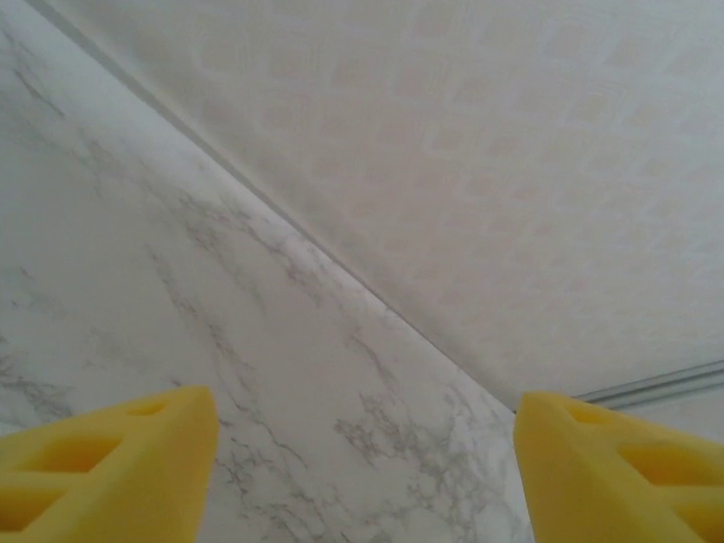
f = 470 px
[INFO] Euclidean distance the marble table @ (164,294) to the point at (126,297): 26 mm
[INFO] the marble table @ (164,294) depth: 281 mm
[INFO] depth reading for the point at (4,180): 224 mm
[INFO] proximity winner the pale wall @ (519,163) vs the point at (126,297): the point at (126,297)
